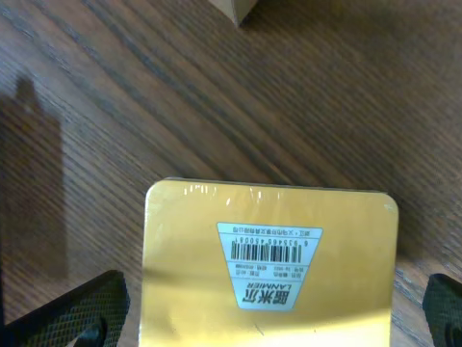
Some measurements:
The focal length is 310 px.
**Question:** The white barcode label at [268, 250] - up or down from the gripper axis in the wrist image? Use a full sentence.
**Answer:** To point right at the white barcode label at [268, 250], the image-frame shift for the gripper is up.

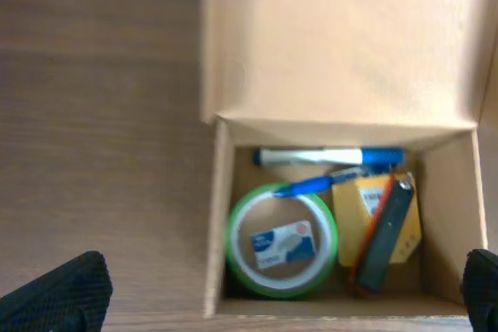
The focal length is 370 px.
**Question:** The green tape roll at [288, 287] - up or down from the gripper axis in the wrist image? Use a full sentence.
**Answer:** To point right at the green tape roll at [288, 287], the image-frame shift for the gripper is down.

